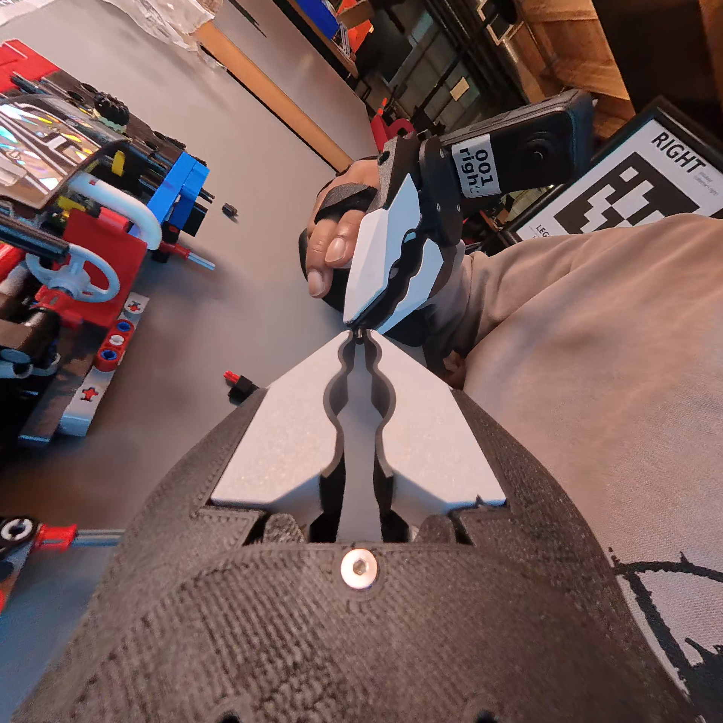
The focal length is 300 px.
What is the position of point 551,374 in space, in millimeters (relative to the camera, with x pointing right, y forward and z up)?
(156, 249, -11)

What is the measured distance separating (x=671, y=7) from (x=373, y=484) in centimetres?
483.9

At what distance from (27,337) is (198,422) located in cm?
7.9

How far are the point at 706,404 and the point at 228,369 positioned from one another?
28.2 cm

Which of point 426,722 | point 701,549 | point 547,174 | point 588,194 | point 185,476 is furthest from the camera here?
point 588,194

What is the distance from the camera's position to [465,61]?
4.589 meters

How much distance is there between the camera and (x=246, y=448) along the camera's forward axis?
0.076 meters

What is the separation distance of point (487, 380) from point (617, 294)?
0.128m

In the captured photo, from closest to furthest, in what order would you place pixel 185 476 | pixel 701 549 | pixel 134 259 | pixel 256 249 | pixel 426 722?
pixel 426 722
pixel 185 476
pixel 134 259
pixel 701 549
pixel 256 249

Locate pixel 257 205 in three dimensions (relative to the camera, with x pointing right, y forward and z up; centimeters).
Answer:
(-10.5, 30.7, 15.8)

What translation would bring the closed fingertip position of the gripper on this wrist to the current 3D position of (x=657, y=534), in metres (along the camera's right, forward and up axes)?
(0.158, 0.010, -0.107)

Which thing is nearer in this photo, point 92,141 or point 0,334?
point 0,334

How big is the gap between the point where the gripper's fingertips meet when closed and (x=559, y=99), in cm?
17.1

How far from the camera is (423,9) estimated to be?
4.274 m

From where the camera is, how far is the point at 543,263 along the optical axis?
13.69 inches

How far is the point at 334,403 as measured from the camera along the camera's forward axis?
10.1 cm

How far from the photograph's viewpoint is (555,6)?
3897mm

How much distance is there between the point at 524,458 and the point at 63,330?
0.175m

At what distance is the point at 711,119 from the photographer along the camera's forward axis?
10.596ft

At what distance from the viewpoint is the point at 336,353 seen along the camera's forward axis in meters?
0.113

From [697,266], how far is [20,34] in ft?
1.744

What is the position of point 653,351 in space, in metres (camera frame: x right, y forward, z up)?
(0.204, 0.212, 0.007)

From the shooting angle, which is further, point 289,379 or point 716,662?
point 716,662

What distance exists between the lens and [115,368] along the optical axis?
12.8 cm

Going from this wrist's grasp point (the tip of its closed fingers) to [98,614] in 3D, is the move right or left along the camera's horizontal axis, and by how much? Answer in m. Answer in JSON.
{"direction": "left", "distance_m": 0.042}

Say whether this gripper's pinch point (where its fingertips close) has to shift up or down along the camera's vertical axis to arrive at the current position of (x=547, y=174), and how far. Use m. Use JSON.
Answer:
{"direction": "up", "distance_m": 0.101}

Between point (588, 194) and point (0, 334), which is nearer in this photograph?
point (0, 334)
